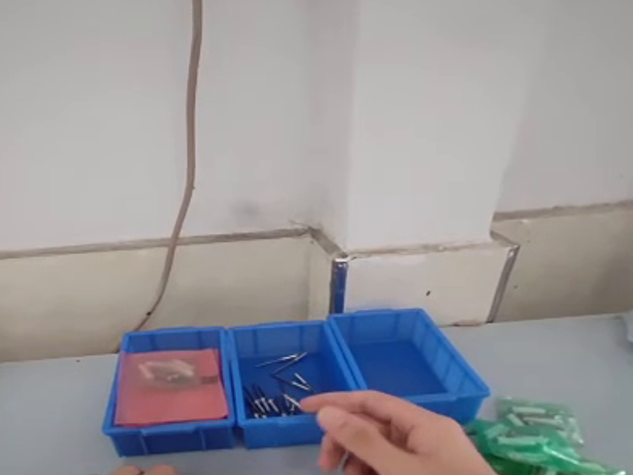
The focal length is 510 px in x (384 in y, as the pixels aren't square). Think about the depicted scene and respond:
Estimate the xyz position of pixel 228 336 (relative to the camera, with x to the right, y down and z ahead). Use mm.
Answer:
(-87, 129, 473)

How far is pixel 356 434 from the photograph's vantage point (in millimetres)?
296

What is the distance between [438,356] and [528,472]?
0.142 meters

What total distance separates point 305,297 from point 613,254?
0.392 metres

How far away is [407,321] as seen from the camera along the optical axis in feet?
1.709

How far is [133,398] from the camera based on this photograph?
1.209ft

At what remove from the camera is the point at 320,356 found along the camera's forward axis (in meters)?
0.499

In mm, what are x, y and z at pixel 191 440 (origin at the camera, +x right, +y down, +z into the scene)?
(-98, 211, 365)

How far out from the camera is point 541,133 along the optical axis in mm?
566

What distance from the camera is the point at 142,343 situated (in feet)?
1.533

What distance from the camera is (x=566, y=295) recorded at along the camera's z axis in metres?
0.722

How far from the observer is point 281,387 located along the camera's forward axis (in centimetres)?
45.0

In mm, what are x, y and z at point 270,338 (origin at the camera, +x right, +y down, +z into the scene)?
(-48, 136, 492)

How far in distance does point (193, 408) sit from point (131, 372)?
0.081 metres

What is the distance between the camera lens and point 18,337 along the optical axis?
1.824 feet

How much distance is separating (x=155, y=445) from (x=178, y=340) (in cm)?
13.8

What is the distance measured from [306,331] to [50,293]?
0.961 feet
